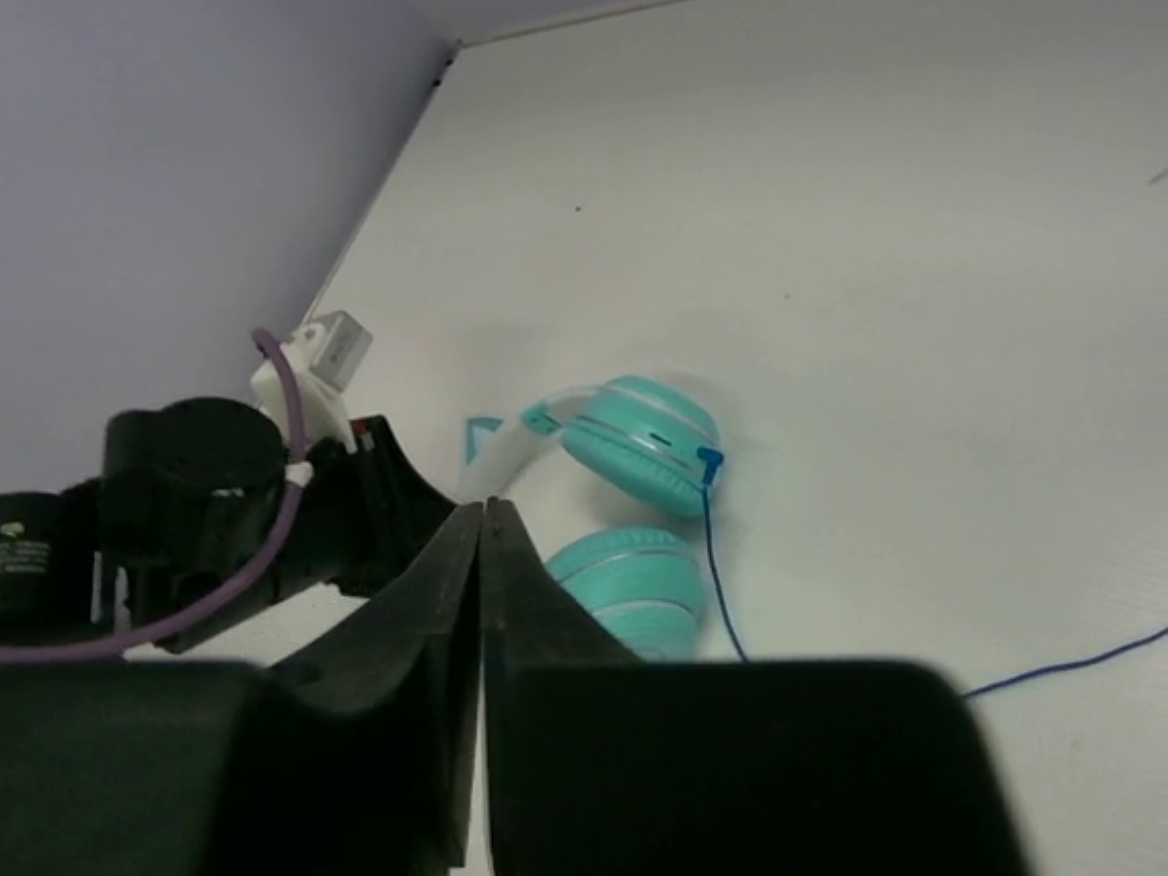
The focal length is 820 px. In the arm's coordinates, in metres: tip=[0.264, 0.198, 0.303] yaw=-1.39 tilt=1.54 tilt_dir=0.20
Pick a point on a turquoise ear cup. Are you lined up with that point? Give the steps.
Turquoise ear cup: pixel (640, 432)
Going straight down, the gripper lands at: (903, 796)
Error right in the image ≈ -0.060 m
Error up in the image ≈ 0.165 m
Image right, in the arm's axes = (cos(yaw), sin(yaw)) = (cos(-1.39), sin(-1.39)) = (0.180, -0.984)
Image up, in the arm's axes = (-sin(yaw), cos(yaw)) = (0.984, 0.180)
Move = error right × image right + error up × image up = -0.060 × (0.180, -0.984) + 0.165 × (0.984, 0.180) = (0.152, 0.089) m
New position = tip + move = (0.264, 0.198) + (0.152, 0.089) = (0.416, 0.287) m
Length of the move = √(0.152² + 0.089²) = 0.176 m
Lined up (within 0.02 m)? 0.176 ≥ 0.02, so no
